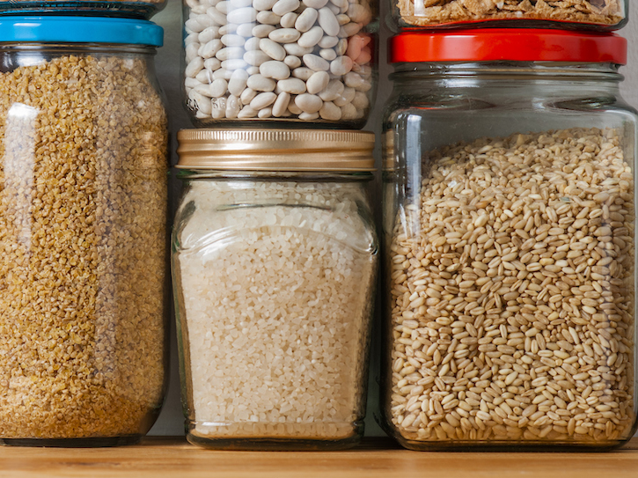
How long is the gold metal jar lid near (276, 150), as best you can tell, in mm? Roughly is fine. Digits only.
83

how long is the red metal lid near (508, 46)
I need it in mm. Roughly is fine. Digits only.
100

